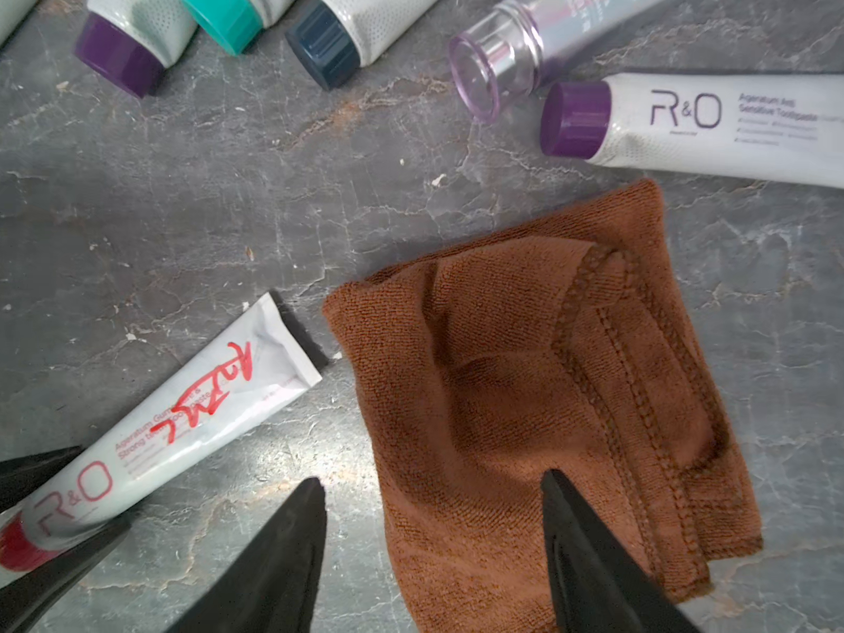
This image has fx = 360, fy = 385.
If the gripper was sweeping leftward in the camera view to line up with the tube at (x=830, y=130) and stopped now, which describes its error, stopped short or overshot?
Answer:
overshot
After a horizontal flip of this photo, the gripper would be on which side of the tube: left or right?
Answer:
right
